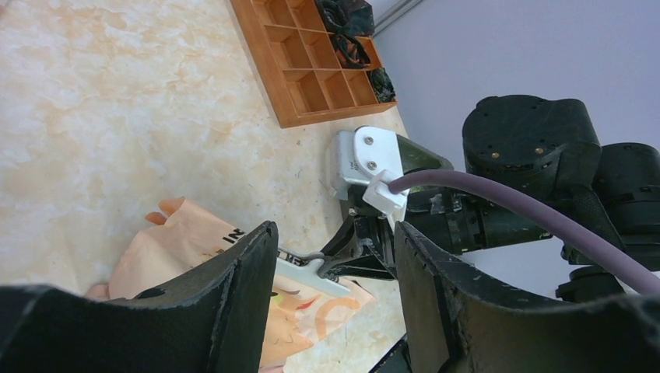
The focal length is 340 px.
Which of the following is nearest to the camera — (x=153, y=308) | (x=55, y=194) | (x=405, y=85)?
(x=153, y=308)

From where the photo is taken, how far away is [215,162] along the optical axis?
0.487 m

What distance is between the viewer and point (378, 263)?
30.3cm

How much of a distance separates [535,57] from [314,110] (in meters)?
0.520

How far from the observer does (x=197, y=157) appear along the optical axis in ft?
1.536

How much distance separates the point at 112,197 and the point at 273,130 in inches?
10.66

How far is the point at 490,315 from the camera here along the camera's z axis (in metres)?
0.057

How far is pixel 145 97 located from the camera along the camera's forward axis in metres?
0.441

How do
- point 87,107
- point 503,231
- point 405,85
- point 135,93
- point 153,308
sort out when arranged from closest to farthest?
point 153,308, point 503,231, point 87,107, point 135,93, point 405,85

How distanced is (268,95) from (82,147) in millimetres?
298

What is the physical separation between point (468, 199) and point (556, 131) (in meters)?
0.080

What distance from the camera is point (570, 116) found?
191 millimetres

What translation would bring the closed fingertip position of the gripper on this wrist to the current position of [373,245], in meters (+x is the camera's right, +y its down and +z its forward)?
(0.028, 0.024, 0.099)

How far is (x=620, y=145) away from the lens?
0.771 feet

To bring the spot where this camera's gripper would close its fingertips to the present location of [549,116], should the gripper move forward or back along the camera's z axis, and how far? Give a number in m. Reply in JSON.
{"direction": "forward", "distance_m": 0.046}

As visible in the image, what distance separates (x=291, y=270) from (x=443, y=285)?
26.4cm

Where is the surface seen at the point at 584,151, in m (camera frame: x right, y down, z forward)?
(0.141, -0.020, 0.189)

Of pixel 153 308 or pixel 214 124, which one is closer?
pixel 153 308

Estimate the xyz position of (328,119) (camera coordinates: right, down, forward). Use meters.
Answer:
(-0.013, -0.134, 0.670)

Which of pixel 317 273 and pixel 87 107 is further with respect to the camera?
pixel 87 107

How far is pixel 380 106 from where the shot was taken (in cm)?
76.8

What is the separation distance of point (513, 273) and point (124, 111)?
0.926 m

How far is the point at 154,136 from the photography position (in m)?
0.435

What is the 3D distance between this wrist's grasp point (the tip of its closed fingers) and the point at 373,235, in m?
0.102

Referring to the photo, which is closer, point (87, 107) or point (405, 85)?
point (87, 107)

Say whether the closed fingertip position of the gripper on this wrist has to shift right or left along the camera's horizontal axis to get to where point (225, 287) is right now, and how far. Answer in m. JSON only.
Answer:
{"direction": "left", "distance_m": 0.027}

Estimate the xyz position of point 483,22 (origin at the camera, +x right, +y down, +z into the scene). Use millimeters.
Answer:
(356, -393, 800)
